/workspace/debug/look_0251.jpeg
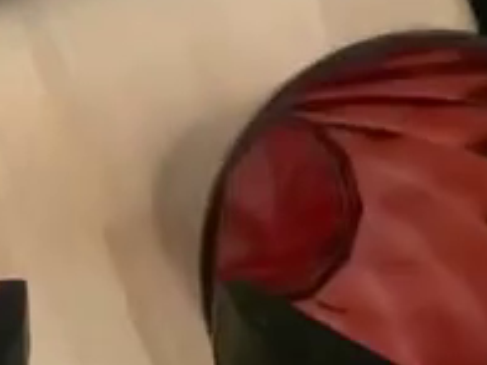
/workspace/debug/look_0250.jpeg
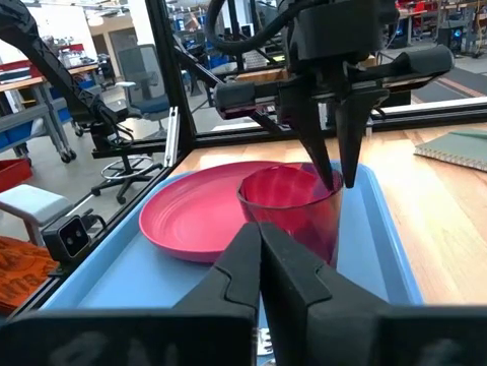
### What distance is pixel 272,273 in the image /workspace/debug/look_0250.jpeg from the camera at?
~8.4 cm

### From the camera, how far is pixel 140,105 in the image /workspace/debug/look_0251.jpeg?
~28.9 cm

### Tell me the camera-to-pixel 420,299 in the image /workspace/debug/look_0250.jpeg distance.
~26.4 cm

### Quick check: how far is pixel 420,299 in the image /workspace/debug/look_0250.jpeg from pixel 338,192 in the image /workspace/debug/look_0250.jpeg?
~10.9 cm

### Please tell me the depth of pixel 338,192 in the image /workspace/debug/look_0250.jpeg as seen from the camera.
~25.5 cm

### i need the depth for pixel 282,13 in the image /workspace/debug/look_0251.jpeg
~30.3 cm

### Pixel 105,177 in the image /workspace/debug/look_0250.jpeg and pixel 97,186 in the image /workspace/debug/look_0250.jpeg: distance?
~20.1 cm

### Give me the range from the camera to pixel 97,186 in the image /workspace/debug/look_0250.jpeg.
~317.5 cm

